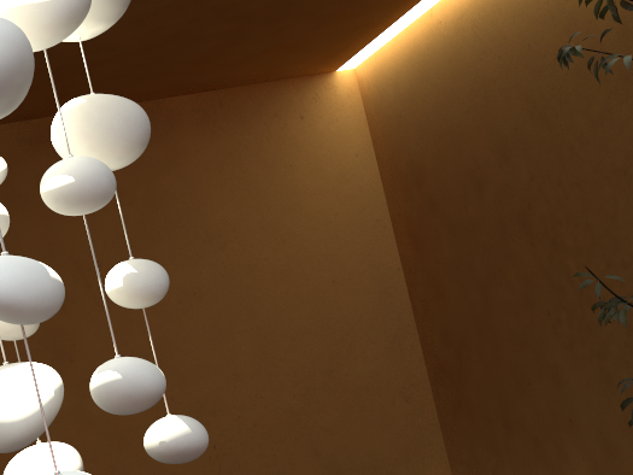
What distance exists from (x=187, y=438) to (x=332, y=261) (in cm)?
513

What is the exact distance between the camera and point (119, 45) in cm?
490

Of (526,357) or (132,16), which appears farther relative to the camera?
(526,357)

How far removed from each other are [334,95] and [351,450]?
213cm

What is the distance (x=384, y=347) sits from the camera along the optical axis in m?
6.40

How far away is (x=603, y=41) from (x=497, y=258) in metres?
1.43

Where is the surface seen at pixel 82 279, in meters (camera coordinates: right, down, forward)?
(-1.29, 0.23, 5.87)

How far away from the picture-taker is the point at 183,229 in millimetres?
6098

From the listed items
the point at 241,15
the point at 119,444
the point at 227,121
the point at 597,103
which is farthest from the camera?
the point at 227,121

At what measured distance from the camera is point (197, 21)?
482cm

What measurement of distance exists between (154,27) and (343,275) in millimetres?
2172

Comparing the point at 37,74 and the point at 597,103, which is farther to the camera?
the point at 37,74

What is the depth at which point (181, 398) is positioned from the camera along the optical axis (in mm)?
5954

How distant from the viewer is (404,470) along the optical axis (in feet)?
20.8

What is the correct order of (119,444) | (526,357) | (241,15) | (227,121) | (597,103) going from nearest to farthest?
(597,103) → (241,15) → (526,357) → (119,444) → (227,121)

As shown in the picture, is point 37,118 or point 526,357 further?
point 37,118

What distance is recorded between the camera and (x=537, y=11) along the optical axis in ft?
15.5

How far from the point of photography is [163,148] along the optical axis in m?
6.12

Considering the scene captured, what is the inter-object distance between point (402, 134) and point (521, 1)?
58.2 inches

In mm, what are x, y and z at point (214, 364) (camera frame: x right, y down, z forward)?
(-583, 724, 6046)

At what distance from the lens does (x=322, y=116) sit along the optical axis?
6.48 m

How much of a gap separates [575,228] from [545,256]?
304 millimetres

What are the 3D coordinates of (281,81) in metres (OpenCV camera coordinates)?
(-0.21, -0.92, 6.42)
